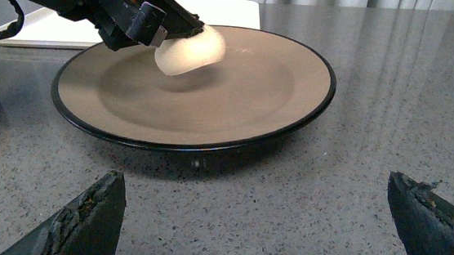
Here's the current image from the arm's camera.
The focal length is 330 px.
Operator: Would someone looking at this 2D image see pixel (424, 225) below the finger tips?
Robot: Yes.
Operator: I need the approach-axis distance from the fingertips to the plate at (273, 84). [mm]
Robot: The plate at (273, 84): 191 mm.
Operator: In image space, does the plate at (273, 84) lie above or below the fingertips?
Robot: The plate at (273, 84) appears above the fingertips in the picture.
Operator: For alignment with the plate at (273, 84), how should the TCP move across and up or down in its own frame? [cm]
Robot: Go 3.7 cm right and 5.9 cm down.
